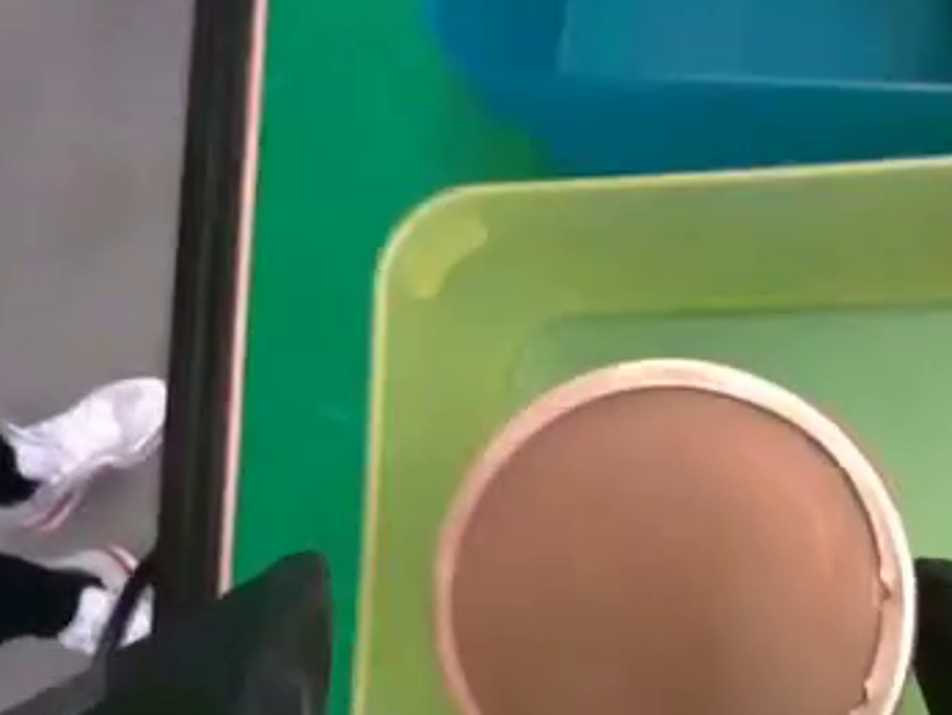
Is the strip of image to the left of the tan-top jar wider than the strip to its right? yes
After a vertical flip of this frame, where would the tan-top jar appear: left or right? right
